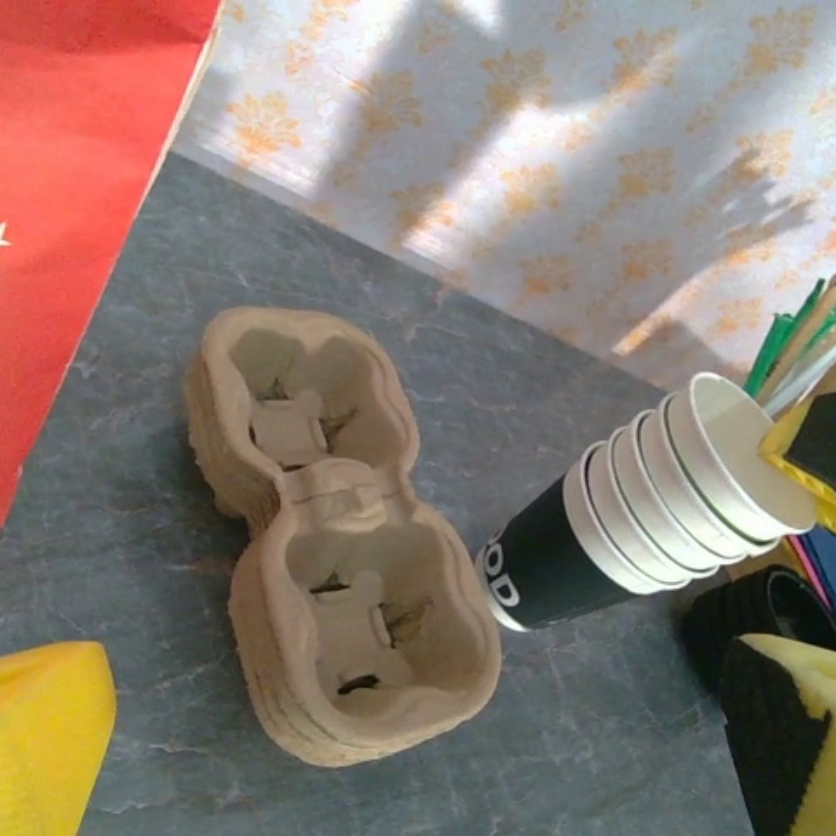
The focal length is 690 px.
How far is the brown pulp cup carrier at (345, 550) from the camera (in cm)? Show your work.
True size ≈ 21.2 cm
Endpoints: (285, 310), (395, 751)
Size in pixels = √((395 - 285)² + (751 - 310)²) = 455 px
Depth = focal length · true size / size in pixels = 690 · 21.2 / 455 = 32.1 cm
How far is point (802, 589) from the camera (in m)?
0.497
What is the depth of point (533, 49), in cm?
48.3
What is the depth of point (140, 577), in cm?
31.3
